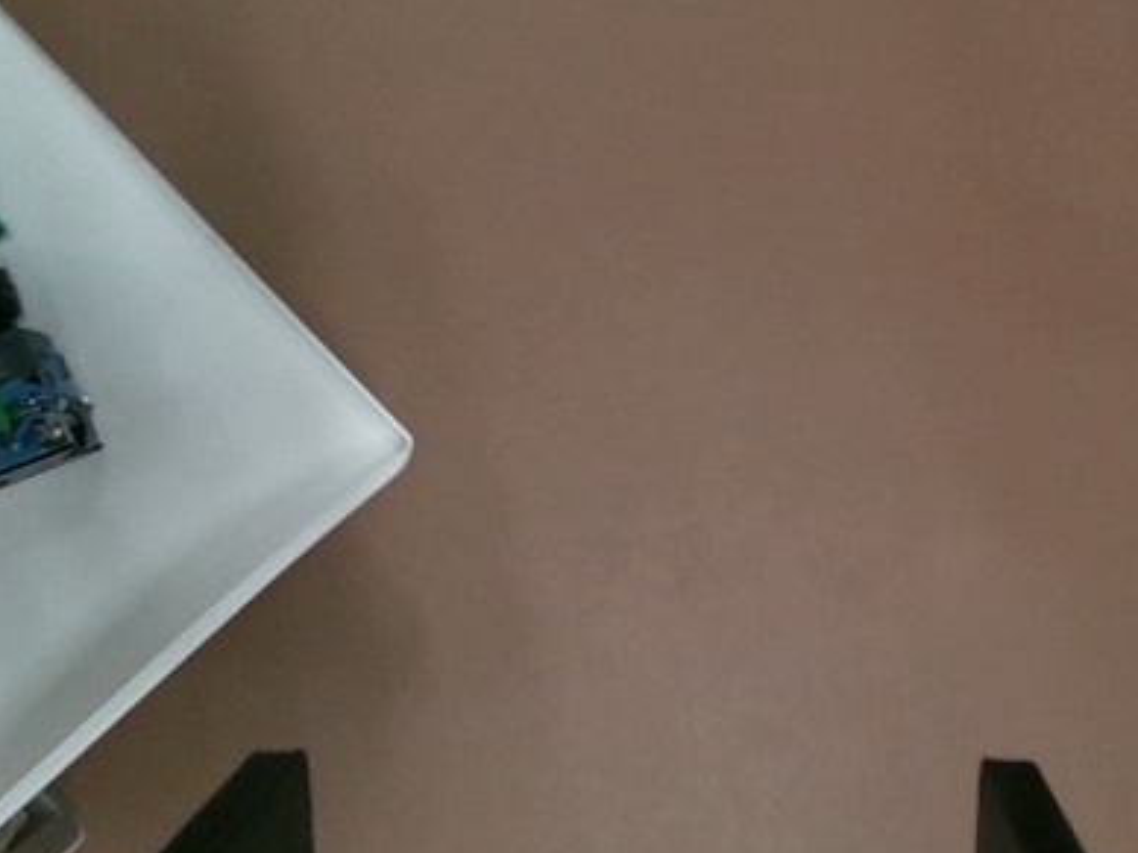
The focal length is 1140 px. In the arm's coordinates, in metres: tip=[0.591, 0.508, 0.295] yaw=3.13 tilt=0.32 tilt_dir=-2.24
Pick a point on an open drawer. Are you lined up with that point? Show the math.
Open drawer: at (224, 400)
Spot straight below the gripper: (548, 625)
Gap right in the picture ≈ -0.109 m
Gap up in the picture ≈ 0.082 m
Picture right, in the arm's axes = (cos(yaw), sin(yaw)) = (cos(3.13), sin(3.13)) = (-1.000, 0.012)
Picture up, in the arm's axes = (-sin(yaw), cos(yaw)) = (-0.012, -1.000)
Move = gap right × picture right + gap up × picture up = -0.109 × (-1.000, 0.012) + 0.082 × (-0.012, -1.000) = (0.108, -0.083) m
New position = tip + move = (0.591, 0.508) + (0.108, -0.083) = (0.699, 0.425) m
Distance to move = √(0.108² + (-0.083)²) = 0.136 m
Lined up (within 0.02 m)? 0.136 ≥ 0.02, so no
